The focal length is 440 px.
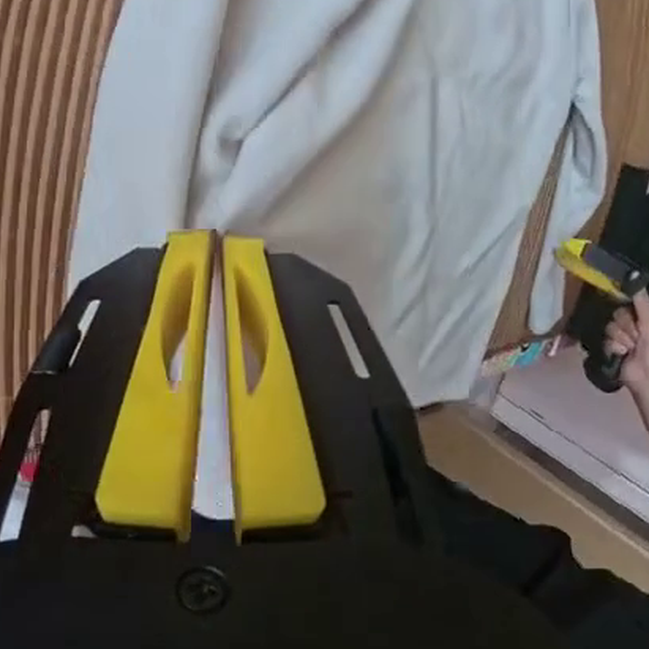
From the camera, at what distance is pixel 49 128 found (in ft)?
0.539

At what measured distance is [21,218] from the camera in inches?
6.89

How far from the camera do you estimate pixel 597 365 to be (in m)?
0.891

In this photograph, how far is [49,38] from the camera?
0.143 m

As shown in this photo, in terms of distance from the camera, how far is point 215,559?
5.5 cm

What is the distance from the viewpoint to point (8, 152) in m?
0.157

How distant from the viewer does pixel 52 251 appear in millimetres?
194
